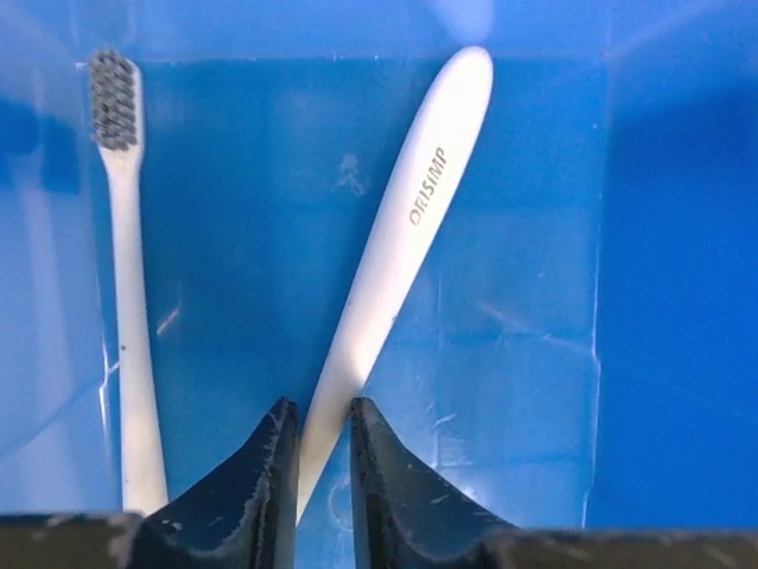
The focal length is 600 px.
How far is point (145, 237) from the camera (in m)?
0.140
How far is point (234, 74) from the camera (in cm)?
13.6
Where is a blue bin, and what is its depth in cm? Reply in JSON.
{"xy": [641, 370], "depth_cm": 14.1}
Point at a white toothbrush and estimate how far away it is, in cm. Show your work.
Location: (447, 122)
Edges: (357, 269), (407, 290)
Size in the image = √((407 - 357)² + (290 - 269)²) = 54 px
Real size ≈ 1.3 cm
Depth = focal length × real size / size in the image = 600 × 1.3 / 54 = 14.4 cm
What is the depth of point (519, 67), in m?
0.140
